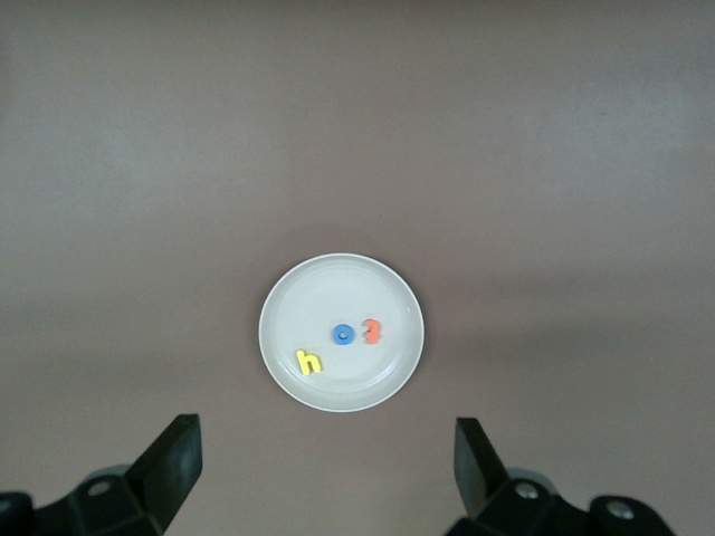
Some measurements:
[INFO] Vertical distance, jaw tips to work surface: 374 millimeters
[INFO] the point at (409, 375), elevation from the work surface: 22 millimeters
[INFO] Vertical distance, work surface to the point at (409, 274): 0 millimeters
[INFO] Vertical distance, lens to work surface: 526 millimeters
